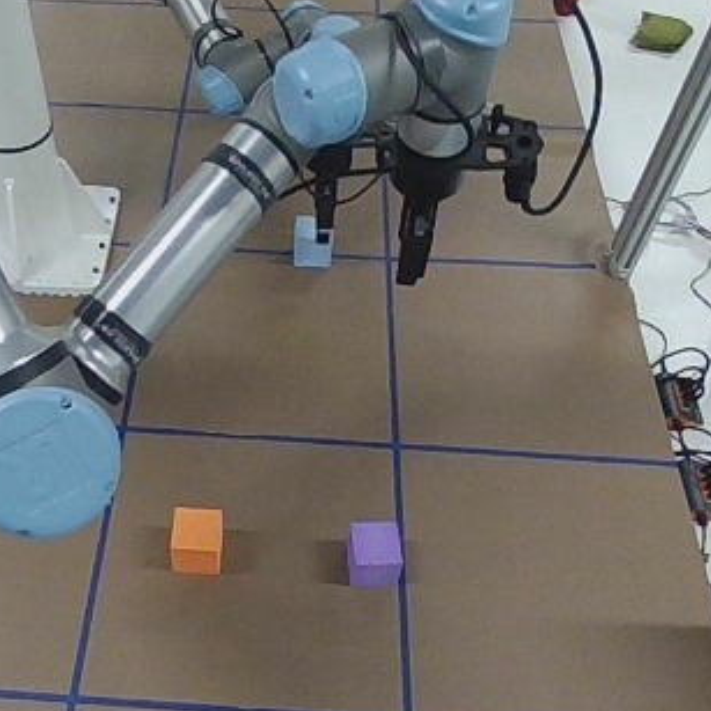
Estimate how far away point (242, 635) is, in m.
1.063
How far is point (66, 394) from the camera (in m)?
0.610
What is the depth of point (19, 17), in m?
1.137
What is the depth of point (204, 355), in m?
1.328
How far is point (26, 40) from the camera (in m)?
1.167
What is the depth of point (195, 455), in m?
1.219
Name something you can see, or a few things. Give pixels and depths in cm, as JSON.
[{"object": "green cloth pouch", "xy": [656, 31], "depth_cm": 201.8}, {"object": "reacher grabber stick", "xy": [679, 214], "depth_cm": 168.0}]
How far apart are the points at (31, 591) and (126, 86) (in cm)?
113.9
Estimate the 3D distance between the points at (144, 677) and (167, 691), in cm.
3.3
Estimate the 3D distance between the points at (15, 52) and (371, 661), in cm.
93.5
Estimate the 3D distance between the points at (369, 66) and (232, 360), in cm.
69.4
